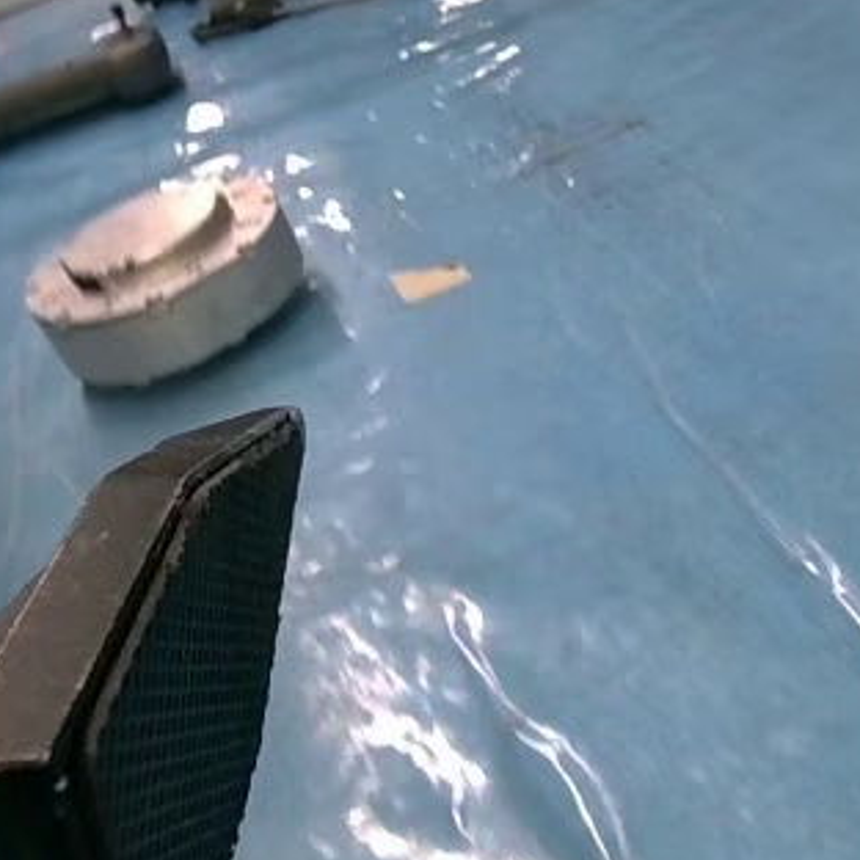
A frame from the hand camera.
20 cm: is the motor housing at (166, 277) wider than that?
No.
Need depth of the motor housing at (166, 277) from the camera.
33.1 cm.
